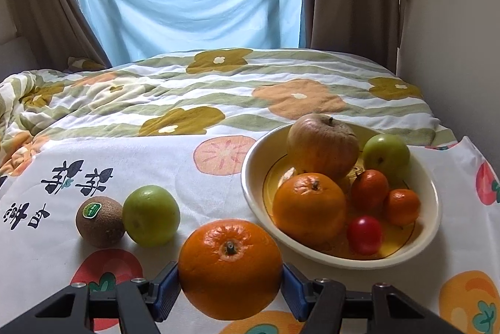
Loading items starting from the right side of the image, is the mandarin at (x=229, y=262) loaded before or after the kiwi?
A. before
B. after
A
Which border of the frame, left or right, lies furthest from the cherry tomato at (x=364, y=230)?
A. right
B. left
B
Should I advise someone starting from the kiwi to search to the right in the image for the cherry tomato at (x=364, y=230)?
A. no
B. yes
B
In a mirror-image copy of this picture, where would the green apple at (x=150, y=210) be relative to the mandarin at (x=229, y=262): left or right?
A. left
B. right
B
In pixel coordinates with the origin at the top-left and y increasing downward, which has the larger y value: the mandarin at (x=229, y=262) or the green apple?
A. the green apple
B. the mandarin
B
